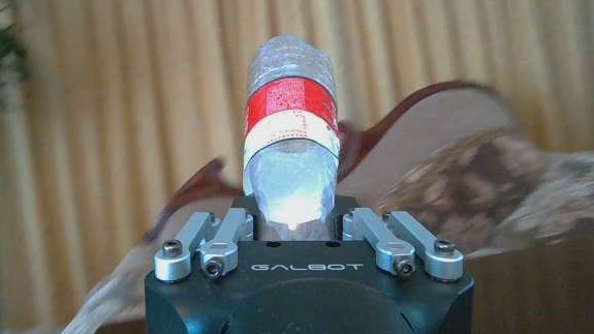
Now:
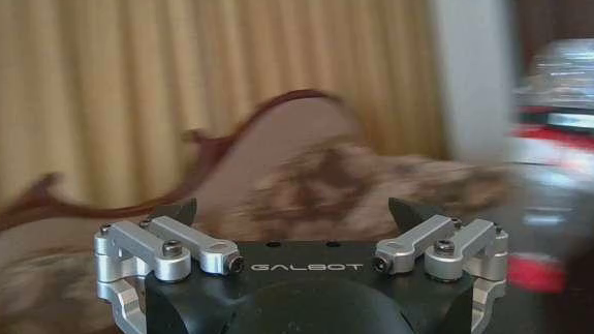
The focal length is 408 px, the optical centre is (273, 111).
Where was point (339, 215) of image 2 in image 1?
[499, 213]
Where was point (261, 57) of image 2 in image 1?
[404, 48]
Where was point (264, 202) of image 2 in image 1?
[413, 195]
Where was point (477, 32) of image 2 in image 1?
out of view
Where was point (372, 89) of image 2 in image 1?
[531, 78]
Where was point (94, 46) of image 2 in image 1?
[246, 45]
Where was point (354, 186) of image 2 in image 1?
[515, 183]
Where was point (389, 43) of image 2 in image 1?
[553, 26]
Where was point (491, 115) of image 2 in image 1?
out of view
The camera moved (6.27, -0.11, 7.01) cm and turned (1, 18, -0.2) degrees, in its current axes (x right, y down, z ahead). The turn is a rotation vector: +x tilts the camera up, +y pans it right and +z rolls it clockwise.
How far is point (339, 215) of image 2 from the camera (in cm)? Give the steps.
Same point in image 1: (499, 213)
Lens distortion: small
Without the rotation = (499, 213) rotated by (-1, -18, 0.2) degrees = (352, 210)
Disparity in x = 352 - 339 = 13 px
Pixels from centre = 352 - 273 = 79 px
Depth = (focal length * move right - pixels from centre * move ahead) / disparity = (408 * 6.27 - 79 * 7.01) / 13 = (2558.16 - 553.79) / 13 = 2004.37 / 13 = 154.2 cm
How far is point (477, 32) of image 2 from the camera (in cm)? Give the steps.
Same point in image 1: out of view, so can't triangulate
Estimated depth ~ 214.4 cm
